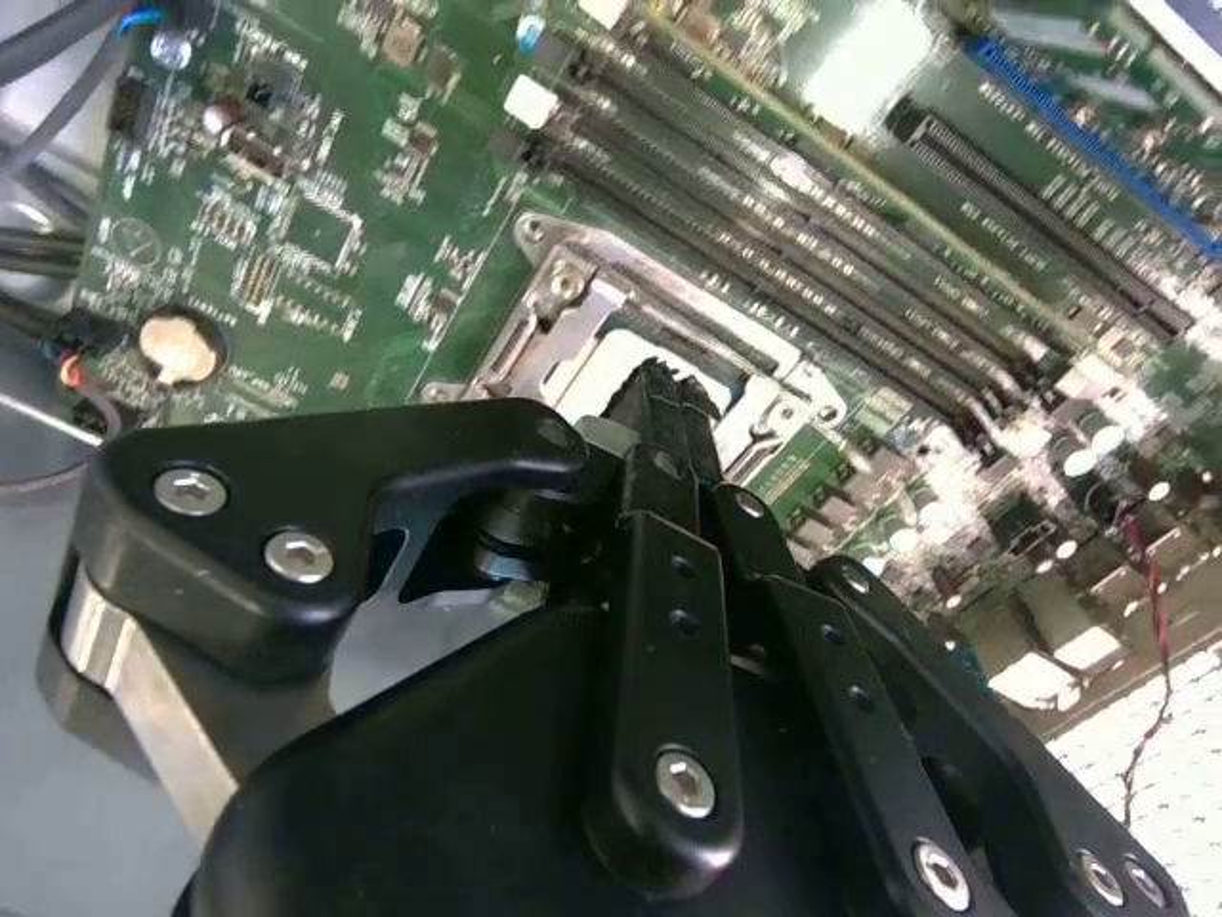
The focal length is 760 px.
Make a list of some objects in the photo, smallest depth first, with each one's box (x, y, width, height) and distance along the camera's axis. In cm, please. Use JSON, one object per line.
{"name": "black memory slot", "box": [540, 36, 506, 354], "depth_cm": 16.2}
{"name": "black memory slot", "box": [888, 101, 303, 243], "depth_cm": 16.5}
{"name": "black memory slot", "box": [561, 90, 453, 328], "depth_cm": 17.1}
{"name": "black cable", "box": [0, 27, 126, 160], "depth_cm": 17.8}
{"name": "black memory slot", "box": [540, 132, 455, 323], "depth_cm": 18.1}
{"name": "green motherboard", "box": [78, 0, 1144, 596], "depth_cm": 18.1}
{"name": "red wire", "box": [59, 353, 23, 37], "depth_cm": 19.1}
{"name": "black cable", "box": [0, 374, 124, 125], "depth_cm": 19.8}
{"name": "black cable", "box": [0, 227, 84, 33], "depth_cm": 20.4}
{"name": "red wire", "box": [1121, 520, 51, 307], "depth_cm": 21.7}

